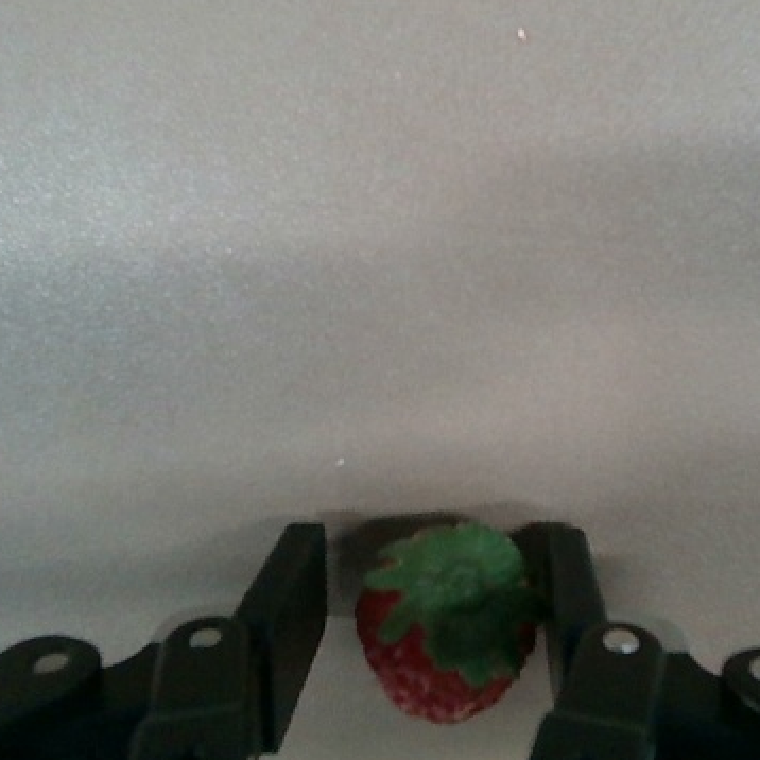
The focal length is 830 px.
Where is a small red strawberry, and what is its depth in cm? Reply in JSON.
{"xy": [446, 612], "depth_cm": 13.7}
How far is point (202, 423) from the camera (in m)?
0.158
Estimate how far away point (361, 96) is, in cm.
15.0
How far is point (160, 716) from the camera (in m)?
0.092
